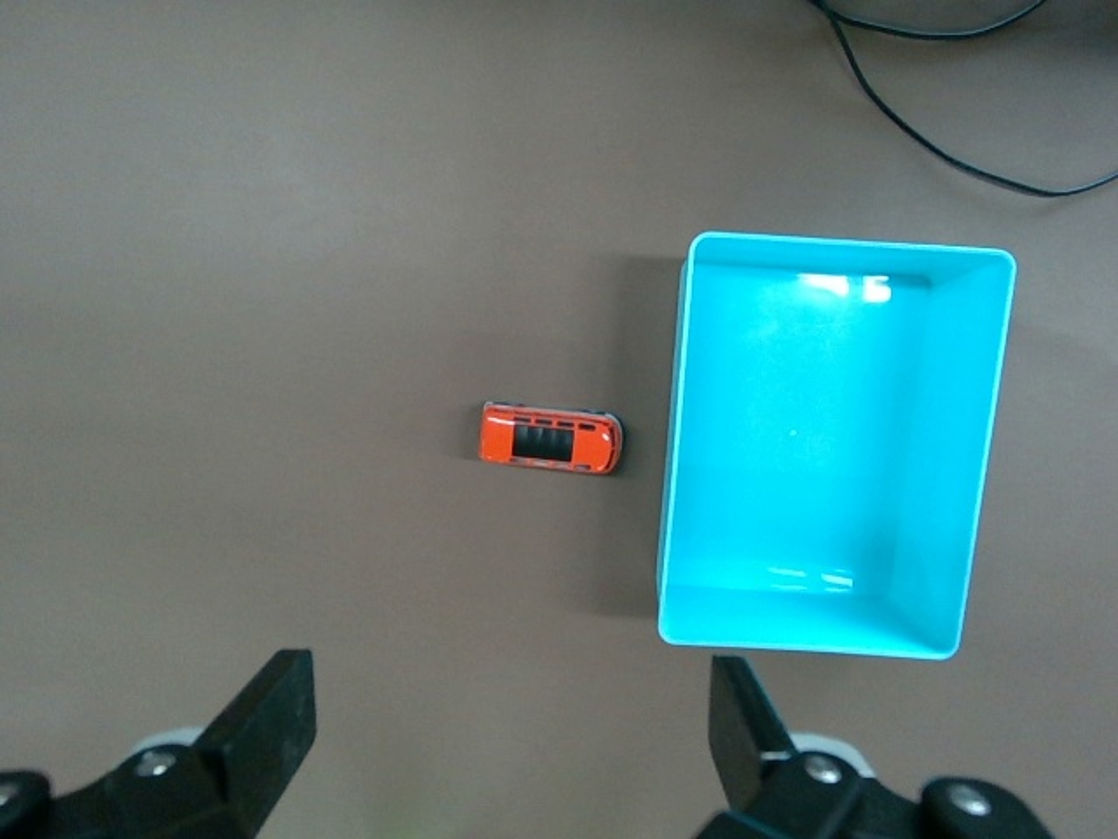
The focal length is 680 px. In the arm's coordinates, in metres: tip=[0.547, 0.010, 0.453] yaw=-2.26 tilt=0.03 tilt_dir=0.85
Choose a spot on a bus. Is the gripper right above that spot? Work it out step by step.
Bus: pixel (551, 439)
Going straight down, the gripper lands at: (560, 438)
Offset right in the picture ≈ -0.008 m
Offset up in the picture ≈ 0.000 m
Picture right, in the arm's axes = (cos(yaw), sin(yaw)) = (cos(-2.26), sin(-2.26)) = (-0.636, -0.772)
Picture up, in the arm's axes = (-sin(yaw), cos(yaw)) = (0.772, -0.636)
Move = offset right · picture right + offset up · picture up = -0.008 · (-0.636, -0.772) + 0.000 · (0.772, -0.636) = (0.005, 0.006) m
Goal = tip + move = (0.547, 0.010) + (0.005, 0.006) = (0.552, 0.016) m
Distance to move = √(0.005² + 0.006²) = 0.008 m
Lined up (within 0.02 m)? 0.008 < 0.02, so yes
